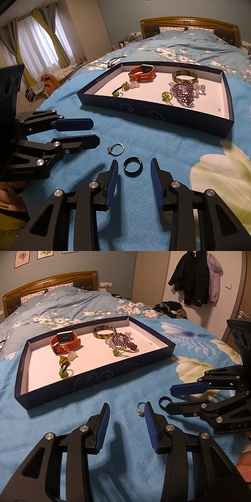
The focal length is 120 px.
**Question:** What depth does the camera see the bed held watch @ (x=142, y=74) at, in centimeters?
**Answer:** Around 25.4 cm

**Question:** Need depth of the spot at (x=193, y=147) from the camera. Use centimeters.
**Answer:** Around 12.4 cm

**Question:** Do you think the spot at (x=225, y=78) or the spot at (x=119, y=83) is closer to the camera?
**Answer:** The spot at (x=225, y=78)

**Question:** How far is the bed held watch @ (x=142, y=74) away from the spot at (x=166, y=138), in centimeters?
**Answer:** Around 17.4 cm

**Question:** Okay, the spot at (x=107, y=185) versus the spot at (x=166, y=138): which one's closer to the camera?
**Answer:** The spot at (x=107, y=185)

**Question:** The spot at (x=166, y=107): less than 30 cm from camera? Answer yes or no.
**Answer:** Yes

